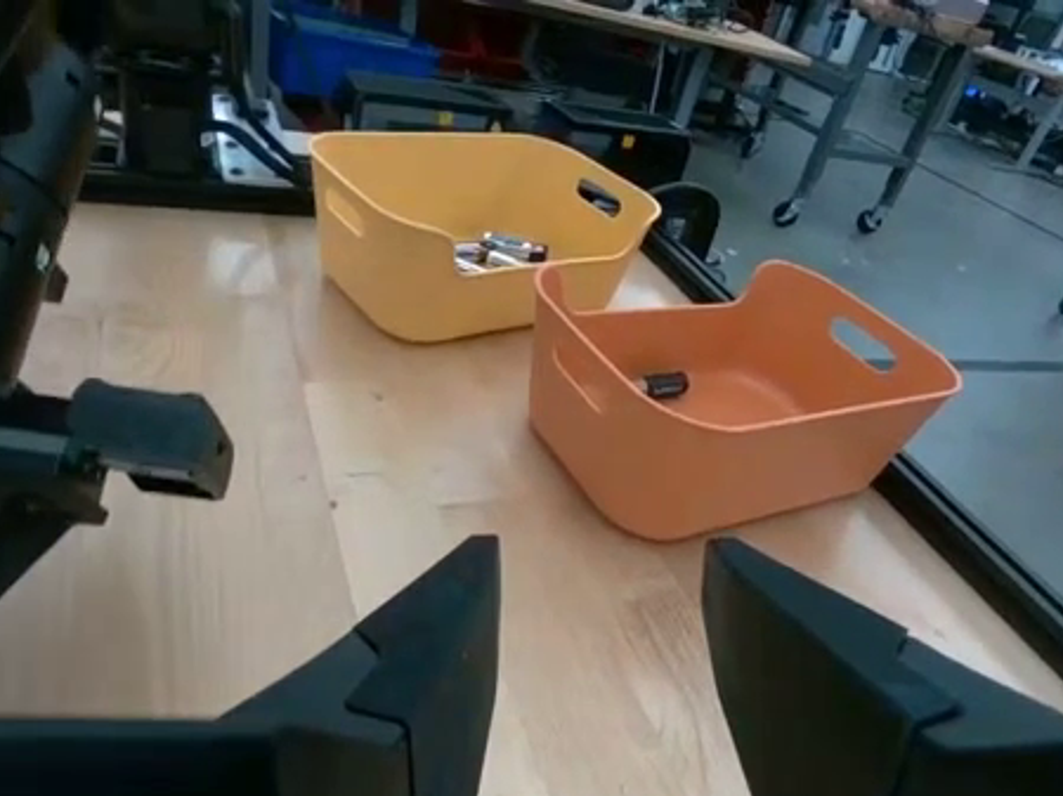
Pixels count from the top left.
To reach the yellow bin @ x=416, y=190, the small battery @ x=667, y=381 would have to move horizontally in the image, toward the left.
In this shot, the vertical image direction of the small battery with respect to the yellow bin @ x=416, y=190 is down.
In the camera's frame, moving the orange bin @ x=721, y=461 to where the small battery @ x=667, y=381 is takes 0.001 m left, 0.042 m up and 0.129 m forward.
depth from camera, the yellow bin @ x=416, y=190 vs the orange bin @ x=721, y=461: farther
